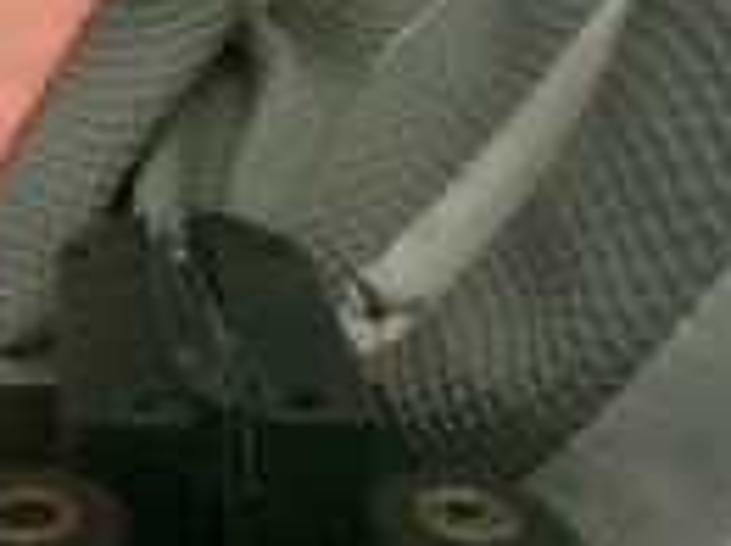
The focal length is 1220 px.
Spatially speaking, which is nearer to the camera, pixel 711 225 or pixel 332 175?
pixel 711 225

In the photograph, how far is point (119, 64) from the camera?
11.7cm

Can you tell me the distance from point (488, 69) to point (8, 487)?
5.3 cm

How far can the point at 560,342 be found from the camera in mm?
90

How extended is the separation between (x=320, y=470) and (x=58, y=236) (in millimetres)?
54

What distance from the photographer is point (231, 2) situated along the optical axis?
119 millimetres

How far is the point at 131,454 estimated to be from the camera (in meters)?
0.076

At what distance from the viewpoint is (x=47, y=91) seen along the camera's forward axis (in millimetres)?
118

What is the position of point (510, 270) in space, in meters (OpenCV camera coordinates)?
(0.010, 0.000, 0.094)

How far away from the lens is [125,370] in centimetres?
8.2

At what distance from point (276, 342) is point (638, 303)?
2.4 cm

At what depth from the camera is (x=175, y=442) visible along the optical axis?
7.7cm

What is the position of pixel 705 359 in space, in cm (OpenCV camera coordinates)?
(2.1, 0.6, 8.6)

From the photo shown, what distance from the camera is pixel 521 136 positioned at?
10.0cm

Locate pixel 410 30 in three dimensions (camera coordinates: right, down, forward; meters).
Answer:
(0.004, -0.023, 0.116)

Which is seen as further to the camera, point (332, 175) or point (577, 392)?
point (332, 175)

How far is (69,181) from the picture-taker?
0.393 ft

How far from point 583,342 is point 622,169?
1.2cm

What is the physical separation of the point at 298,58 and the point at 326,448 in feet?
0.218

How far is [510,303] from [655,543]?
0.021 metres
